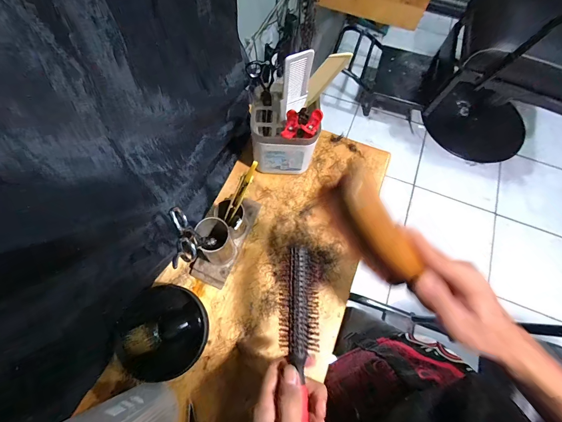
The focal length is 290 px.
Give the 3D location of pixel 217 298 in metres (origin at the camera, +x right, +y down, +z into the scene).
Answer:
(-0.085, 0.115, 0.379)

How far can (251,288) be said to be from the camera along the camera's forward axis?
389 mm

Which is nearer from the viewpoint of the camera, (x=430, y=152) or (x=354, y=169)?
(x=354, y=169)

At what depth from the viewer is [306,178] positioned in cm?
45.3

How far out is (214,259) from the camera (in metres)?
0.377

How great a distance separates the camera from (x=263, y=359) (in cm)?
35.6

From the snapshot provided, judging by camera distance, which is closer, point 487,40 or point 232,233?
point 232,233

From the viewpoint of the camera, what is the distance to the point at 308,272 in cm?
39.9

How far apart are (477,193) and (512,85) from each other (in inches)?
21.01

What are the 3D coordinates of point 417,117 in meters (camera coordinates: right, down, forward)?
(0.729, -0.502, 1.564)

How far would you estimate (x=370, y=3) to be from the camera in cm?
80.7

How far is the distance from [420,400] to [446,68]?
4.805ft

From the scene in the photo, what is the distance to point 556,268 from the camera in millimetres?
1372

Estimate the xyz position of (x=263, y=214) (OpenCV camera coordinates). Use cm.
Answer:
(-2.8, 0.5, 42.4)

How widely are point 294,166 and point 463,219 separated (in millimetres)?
1357

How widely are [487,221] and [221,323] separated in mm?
1484

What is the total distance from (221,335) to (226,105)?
11.58 inches

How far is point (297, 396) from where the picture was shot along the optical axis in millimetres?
256

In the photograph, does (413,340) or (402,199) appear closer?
(413,340)

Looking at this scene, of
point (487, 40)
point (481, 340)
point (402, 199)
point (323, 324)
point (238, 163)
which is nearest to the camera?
point (481, 340)

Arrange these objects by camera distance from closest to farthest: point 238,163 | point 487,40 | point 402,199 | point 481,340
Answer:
point 481,340 → point 238,163 → point 487,40 → point 402,199

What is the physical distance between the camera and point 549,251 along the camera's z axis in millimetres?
1393

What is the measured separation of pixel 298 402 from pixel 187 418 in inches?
6.30
